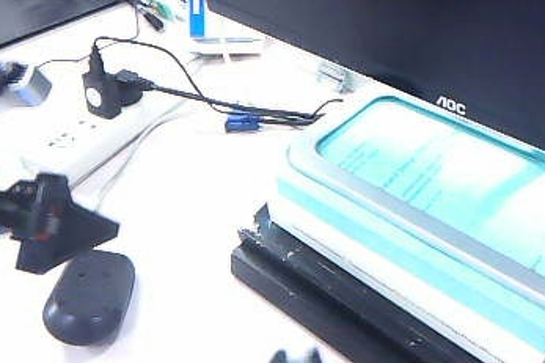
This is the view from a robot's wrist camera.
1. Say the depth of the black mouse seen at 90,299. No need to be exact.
23 inches
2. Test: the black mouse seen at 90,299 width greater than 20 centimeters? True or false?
false
